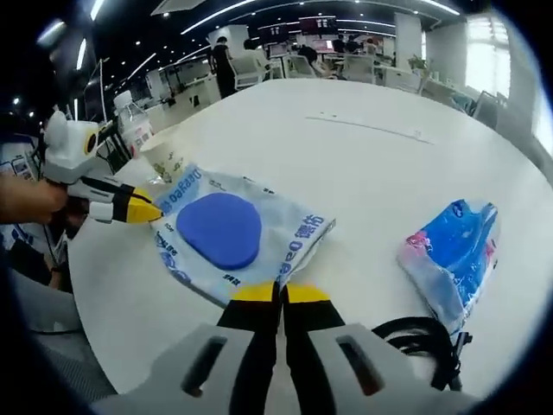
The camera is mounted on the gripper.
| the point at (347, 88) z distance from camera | 575 mm |
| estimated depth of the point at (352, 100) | 453 mm |
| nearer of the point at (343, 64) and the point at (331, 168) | The point at (331, 168) |
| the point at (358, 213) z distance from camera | 176 mm |
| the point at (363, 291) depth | 122 mm |
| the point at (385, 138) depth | 278 mm |
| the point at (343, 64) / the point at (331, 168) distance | 3051 mm |
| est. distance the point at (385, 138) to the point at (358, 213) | 199 mm |
